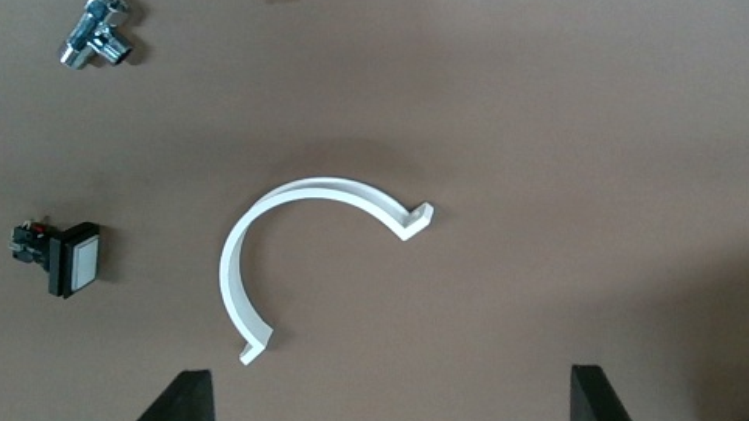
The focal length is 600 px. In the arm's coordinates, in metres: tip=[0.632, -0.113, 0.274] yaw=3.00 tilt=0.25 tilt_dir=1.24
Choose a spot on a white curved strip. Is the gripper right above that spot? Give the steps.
White curved strip: pixel (364, 198)
Where the gripper would land: (436, 109)
Error right in the image ≈ -0.054 m
Error up in the image ≈ -0.062 m
Image right, in the arm's axes = (cos(yaw), sin(yaw)) = (cos(3.00), sin(3.00)) = (-0.990, 0.141)
Image up, in the arm's axes = (-sin(yaw), cos(yaw)) = (-0.141, -0.990)
Move = error right · image right + error up · image up = -0.054 · (-0.990, 0.141) + (-0.062) · (-0.141, -0.990) = (0.062, 0.054) m
New position = tip + move = (0.632, -0.113) + (0.062, 0.054) = (0.694, -0.059) m
Distance to move = √(0.062² + 0.054²) = 0.082 m
Lined up (within 0.02 m)? 0.082 ≥ 0.02, so no
